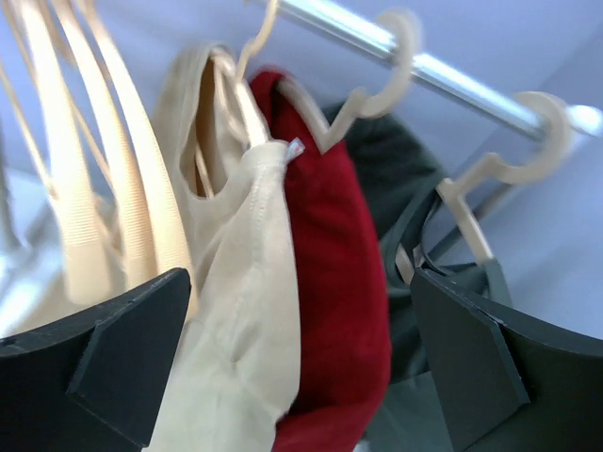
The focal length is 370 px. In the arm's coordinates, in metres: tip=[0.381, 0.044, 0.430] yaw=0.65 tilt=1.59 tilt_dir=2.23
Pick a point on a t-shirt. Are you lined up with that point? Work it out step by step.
T-shirt: at (346, 346)
Where the gripper would land if lowered vertically: (208, 392)
Gap right in the image ~ 0.089 m
Gap up in the image ~ 0.034 m
Image right, in the arm's axes = (cos(yaw), sin(yaw)) = (cos(0.65), sin(0.65)) = (0.796, 0.605)
Image up, in the arm's axes = (-sin(yaw), cos(yaw)) = (-0.605, 0.796)
Move = gap right * image right + gap up * image up = 0.089 * (0.796, 0.605) + 0.034 * (-0.605, 0.796) = (0.050, 0.081) m
Target = tip + move = (0.381, 0.044) + (0.050, 0.081) = (0.431, 0.125) m
Length of the move = sqrt(0.050**2 + 0.081**2) = 0.095 m
Lined up (within 0.02 m)? 0.095 >= 0.02, so no
